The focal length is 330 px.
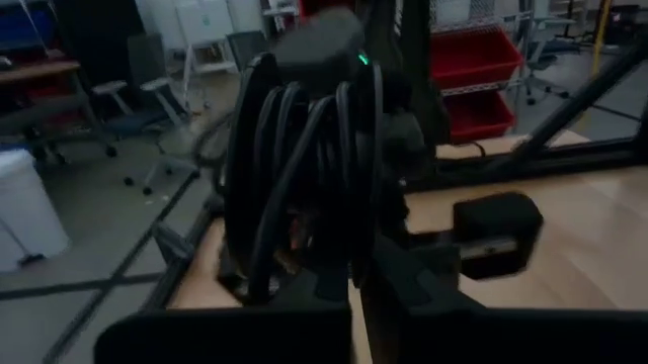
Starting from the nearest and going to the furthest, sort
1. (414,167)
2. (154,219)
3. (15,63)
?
(414,167) < (154,219) < (15,63)

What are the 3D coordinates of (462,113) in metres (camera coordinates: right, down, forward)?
(0.794, -0.415, 1.908)

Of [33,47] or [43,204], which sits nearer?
[43,204]

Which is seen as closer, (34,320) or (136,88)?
(34,320)

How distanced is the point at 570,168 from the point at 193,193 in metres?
2.390

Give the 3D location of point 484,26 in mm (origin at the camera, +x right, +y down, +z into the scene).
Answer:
(842, -841, 1728)

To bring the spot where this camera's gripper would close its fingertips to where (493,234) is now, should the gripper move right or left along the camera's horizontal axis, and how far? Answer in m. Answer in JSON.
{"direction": "right", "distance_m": 0.078}

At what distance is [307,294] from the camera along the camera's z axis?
63 millimetres

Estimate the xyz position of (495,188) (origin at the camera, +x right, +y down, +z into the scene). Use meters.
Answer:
(0.270, 0.006, 0.521)

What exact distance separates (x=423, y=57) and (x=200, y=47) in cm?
473.9

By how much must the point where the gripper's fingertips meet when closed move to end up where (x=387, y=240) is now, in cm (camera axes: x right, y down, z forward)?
(0.7, -0.3, -1.7)

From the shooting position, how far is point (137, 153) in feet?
11.454

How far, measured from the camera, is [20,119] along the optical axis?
2.880 m

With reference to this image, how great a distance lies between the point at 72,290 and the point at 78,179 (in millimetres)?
1842

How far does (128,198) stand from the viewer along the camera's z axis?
2.530m

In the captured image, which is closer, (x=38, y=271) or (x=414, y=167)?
(x=414, y=167)

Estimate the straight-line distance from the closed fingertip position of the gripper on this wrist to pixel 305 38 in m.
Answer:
0.157

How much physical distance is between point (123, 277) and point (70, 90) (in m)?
2.729

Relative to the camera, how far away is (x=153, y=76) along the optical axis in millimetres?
2538

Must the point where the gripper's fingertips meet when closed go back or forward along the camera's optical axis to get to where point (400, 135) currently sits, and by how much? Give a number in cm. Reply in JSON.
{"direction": "forward", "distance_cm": 4.6}

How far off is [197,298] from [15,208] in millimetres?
2082

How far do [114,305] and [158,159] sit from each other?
1.628 meters

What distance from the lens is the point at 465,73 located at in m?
1.652

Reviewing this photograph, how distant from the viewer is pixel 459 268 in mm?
178

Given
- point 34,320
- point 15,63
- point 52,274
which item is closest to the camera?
point 34,320

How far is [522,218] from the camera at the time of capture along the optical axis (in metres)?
0.167

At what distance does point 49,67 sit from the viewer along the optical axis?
3109 mm
